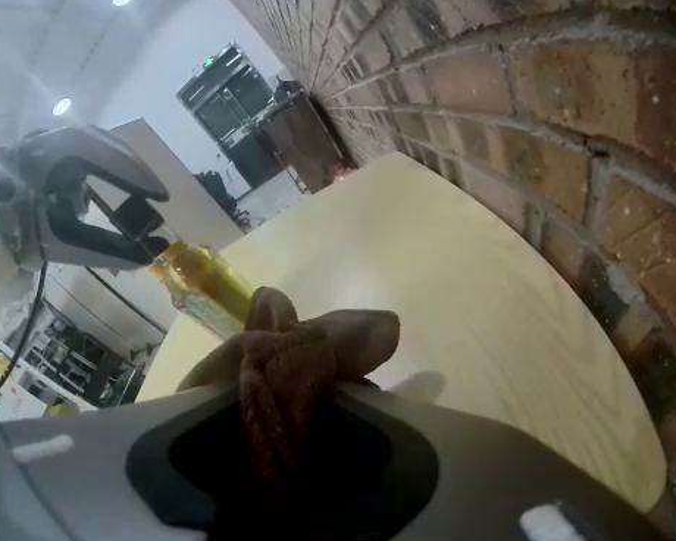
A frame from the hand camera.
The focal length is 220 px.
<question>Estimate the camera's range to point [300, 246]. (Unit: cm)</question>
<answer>38.1 centimetres</answer>
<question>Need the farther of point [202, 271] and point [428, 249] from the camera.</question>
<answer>point [428, 249]</answer>
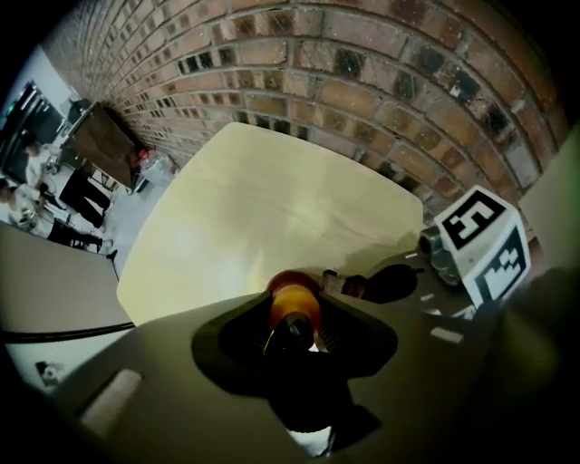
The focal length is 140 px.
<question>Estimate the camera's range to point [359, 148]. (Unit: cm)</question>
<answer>27.2 centimetres</answer>
